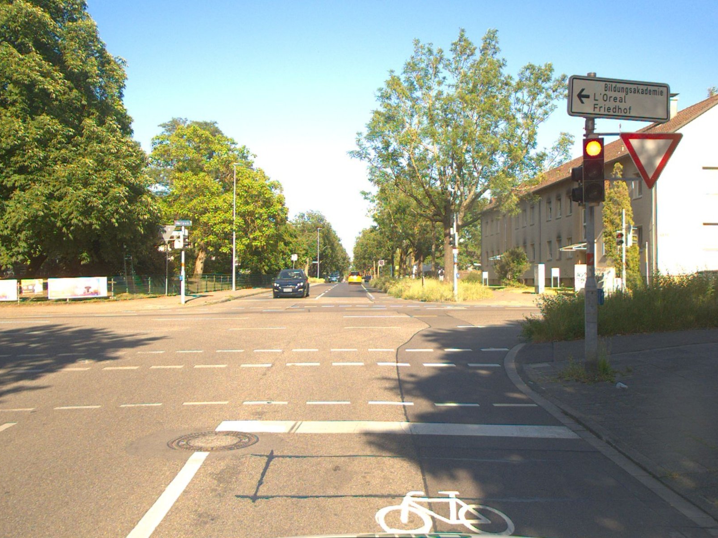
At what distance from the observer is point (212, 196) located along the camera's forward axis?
170 ft

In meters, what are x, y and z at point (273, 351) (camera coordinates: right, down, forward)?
(-1.54, 1.42, 13.08)

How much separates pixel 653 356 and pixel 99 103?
2988cm

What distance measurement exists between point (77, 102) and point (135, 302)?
397 inches

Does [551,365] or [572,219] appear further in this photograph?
[572,219]

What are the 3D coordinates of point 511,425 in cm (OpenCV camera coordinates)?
(148, 145, 700)

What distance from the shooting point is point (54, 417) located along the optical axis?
25.3ft

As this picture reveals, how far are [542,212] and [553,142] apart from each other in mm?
17615

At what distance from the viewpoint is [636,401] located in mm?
7948

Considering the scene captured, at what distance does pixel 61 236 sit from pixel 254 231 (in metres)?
23.3

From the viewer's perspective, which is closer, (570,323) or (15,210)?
(570,323)

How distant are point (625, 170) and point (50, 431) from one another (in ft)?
125

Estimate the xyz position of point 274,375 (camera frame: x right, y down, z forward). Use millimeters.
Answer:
(-1173, 1420, 10158)

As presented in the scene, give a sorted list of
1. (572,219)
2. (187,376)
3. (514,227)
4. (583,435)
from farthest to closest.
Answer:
(514,227) > (572,219) > (187,376) > (583,435)

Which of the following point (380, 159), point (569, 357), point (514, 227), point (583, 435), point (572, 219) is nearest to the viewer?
point (583, 435)

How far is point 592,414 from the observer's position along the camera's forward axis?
7.58 metres

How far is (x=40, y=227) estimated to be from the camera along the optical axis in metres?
29.2

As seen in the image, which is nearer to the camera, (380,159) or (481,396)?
(481,396)

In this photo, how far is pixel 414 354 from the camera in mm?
12473

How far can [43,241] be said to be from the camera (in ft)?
104

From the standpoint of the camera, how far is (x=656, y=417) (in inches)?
280

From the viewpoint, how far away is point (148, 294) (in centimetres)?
3545

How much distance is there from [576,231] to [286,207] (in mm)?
21232
